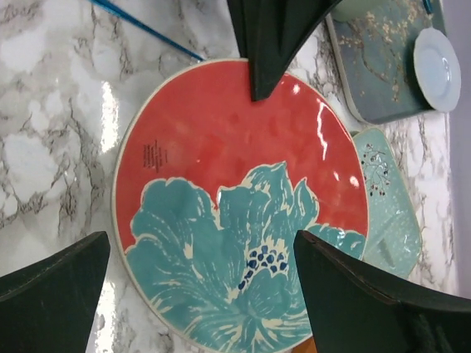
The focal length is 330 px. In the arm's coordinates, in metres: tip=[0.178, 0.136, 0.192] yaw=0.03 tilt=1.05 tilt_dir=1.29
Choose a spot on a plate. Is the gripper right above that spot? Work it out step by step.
Plate: pixel (223, 174)
Going straight down, the gripper lands at: (154, 236)
Error right in the picture ≈ 0.052 m
Error up in the picture ≈ 0.044 m
Picture right, in the arm's axes = (cos(yaw), sin(yaw)) = (cos(0.03), sin(0.03)) = (1.000, 0.030)
Picture up, in the arm's axes = (-sin(yaw), cos(yaw)) = (-0.030, 1.000)
Move = error right × picture right + error up × picture up = 0.052 × (1.000, 0.030) + 0.044 × (-0.030, 1.000) = (0.051, 0.046) m
Goal = tip + move = (0.178, 0.136) + (0.051, 0.046) = (0.229, 0.182) m
Length of the move = √(0.051² + 0.046²) = 0.069 m
Lined up (within 0.02 m)? 0.069 ≥ 0.02, so no
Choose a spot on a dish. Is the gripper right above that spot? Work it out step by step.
Dish: pixel (394, 236)
Going straight down, the gripper lands at: (154, 236)
Error right in the picture ≈ 0.383 m
Error up in the picture ≈ -0.008 m
Picture right, in the arm's axes = (cos(yaw), sin(yaw)) = (cos(0.03), sin(0.03)) = (1.000, 0.030)
Picture up, in the arm's axes = (-sin(yaw), cos(yaw)) = (-0.030, 1.000)
Move = error right × picture right + error up × picture up = 0.383 × (1.000, 0.030) + (-0.008) × (-0.030, 1.000) = (0.383, 0.003) m
Goal = tip + move = (0.178, 0.136) + (0.383, 0.003) = (0.561, 0.139) m
Length of the move = √(0.383² + 0.003²) = 0.383 m
Lined up (within 0.02 m)? 0.383 ≥ 0.02, so no
